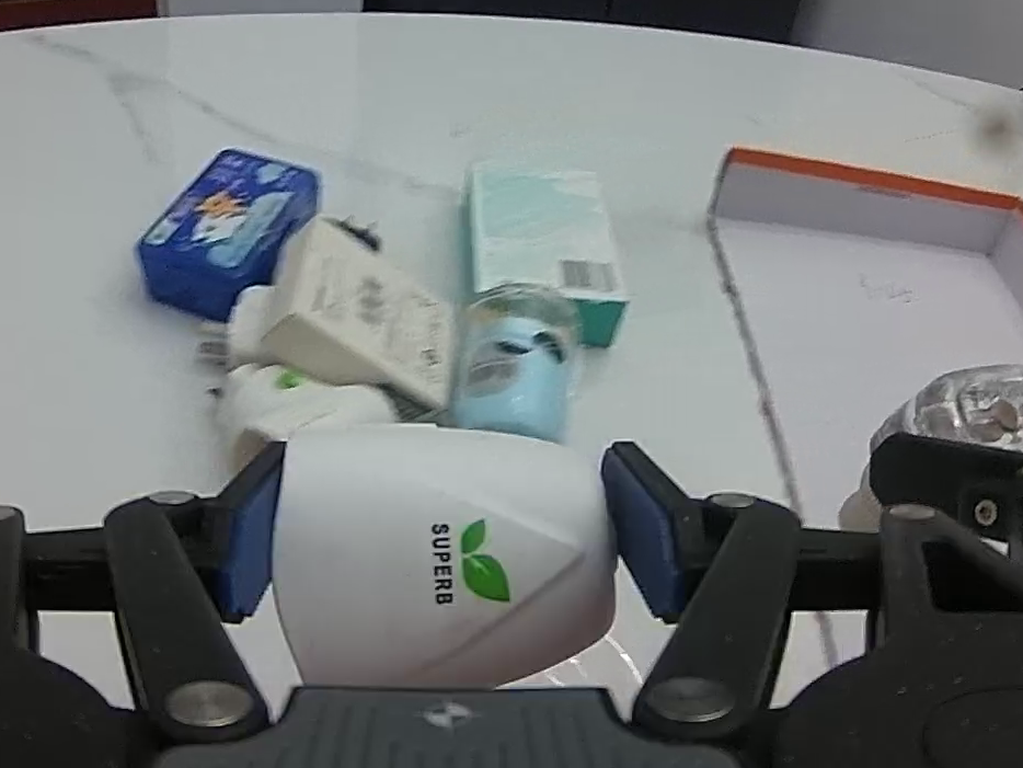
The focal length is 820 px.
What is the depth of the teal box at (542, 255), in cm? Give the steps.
Actual span: about 7.3 cm
Opposite edges: (469, 255), (618, 255)
Apparent span = 618 - 469 = 149 px
Distance from the camera = focal length * actual span / apparent span = 820 * 7.3 / 149 = 40.2 cm
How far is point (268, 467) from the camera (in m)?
0.129
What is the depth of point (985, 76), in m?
1.072
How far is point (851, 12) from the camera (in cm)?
139.7
